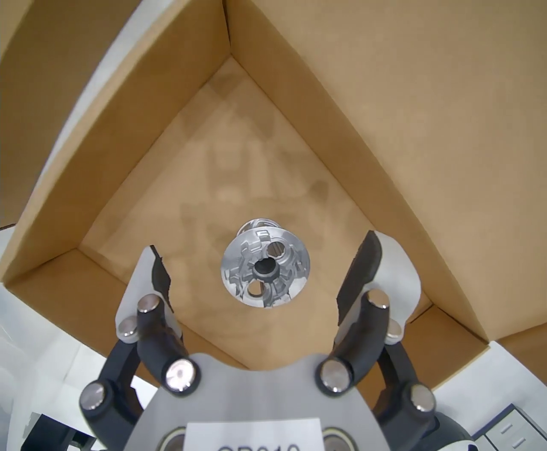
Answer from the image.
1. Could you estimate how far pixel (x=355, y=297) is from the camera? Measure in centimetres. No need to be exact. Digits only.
8
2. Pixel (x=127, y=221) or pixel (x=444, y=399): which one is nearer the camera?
pixel (x=127, y=221)
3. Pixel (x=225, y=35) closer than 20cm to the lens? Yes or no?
yes
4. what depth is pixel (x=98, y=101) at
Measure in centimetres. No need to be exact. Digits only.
9
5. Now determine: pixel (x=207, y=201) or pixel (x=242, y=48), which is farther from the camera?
pixel (x=207, y=201)
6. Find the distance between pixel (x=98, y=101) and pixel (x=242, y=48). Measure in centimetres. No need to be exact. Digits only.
9
